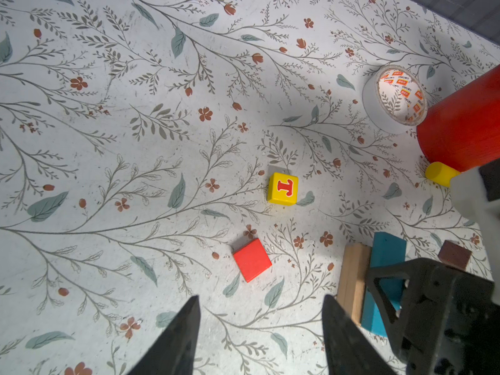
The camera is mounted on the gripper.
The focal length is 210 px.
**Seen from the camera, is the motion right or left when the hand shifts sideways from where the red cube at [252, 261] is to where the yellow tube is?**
right

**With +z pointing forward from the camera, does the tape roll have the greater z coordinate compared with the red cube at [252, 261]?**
yes

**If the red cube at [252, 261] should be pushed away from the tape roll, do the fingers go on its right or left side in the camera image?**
right

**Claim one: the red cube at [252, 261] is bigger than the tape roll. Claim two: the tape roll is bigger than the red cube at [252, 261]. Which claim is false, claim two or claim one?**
claim one

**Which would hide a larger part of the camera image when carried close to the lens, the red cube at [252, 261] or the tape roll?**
the tape roll

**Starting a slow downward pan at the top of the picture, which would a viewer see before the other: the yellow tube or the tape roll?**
the tape roll

